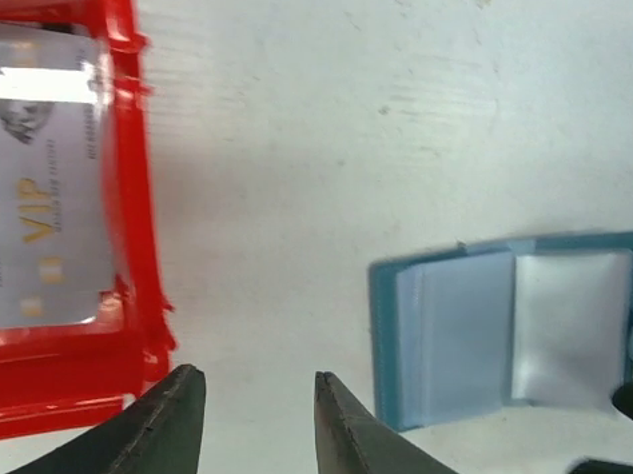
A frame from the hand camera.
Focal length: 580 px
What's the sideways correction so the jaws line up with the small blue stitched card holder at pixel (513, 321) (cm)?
Right 13.9cm
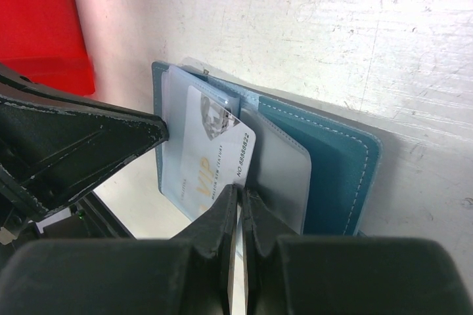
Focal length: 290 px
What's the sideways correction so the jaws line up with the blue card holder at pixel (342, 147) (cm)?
Right 4.1cm
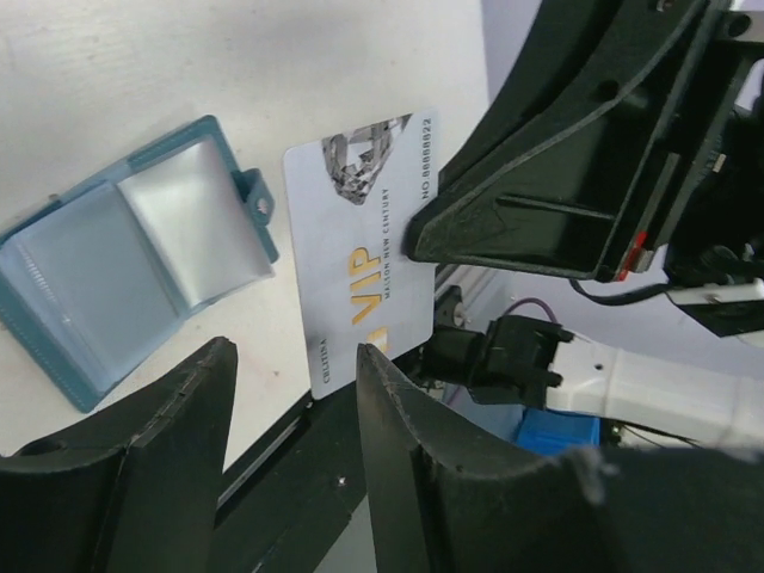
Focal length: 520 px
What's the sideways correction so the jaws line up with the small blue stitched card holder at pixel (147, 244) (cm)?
Left 8.9cm
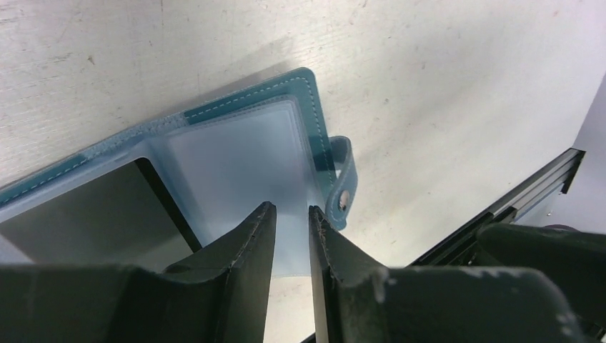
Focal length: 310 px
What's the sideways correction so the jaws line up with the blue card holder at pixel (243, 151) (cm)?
Left 2.1cm
